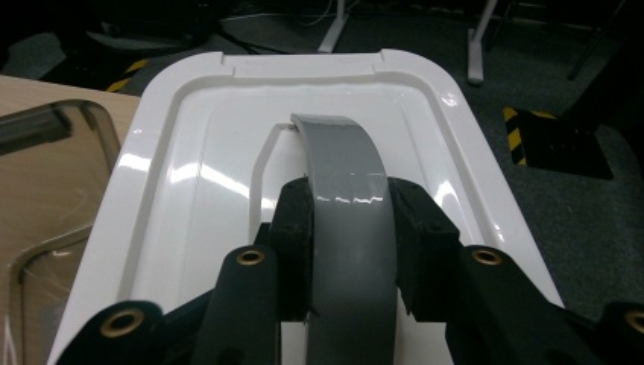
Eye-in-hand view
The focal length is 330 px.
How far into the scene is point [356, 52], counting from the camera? 1.62 m
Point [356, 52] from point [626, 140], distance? 1.21 m
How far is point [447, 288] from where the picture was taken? 0.08 m
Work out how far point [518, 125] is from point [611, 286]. 0.67 m
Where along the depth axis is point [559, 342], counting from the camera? 0.05 m
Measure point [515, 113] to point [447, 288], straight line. 1.57 m
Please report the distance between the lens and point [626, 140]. 1.34 m
